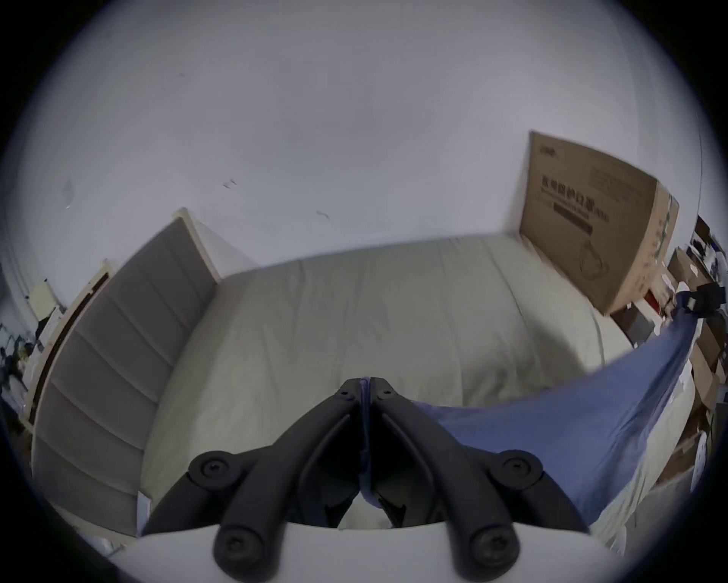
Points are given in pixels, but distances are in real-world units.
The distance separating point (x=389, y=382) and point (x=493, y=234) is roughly 32 inches.
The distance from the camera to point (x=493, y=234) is 34 inches.
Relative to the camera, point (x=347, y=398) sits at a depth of 4 inches.
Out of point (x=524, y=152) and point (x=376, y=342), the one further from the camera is point (x=524, y=152).
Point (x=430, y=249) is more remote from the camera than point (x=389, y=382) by 15 inches.
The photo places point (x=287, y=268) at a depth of 33 inches.
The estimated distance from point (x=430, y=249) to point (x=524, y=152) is 25 inches.
